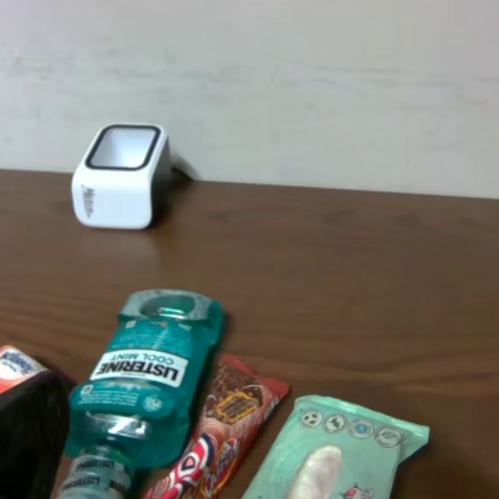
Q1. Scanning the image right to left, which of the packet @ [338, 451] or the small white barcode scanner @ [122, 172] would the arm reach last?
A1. the small white barcode scanner

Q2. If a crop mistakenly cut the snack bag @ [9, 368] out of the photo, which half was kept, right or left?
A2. right

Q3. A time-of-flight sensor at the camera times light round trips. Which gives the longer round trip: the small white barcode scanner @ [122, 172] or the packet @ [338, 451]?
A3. the small white barcode scanner

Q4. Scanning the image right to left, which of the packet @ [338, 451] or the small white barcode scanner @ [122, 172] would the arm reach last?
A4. the small white barcode scanner

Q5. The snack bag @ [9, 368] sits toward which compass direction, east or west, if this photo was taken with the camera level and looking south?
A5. east

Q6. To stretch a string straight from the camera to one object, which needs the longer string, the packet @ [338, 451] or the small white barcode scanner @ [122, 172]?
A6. the small white barcode scanner

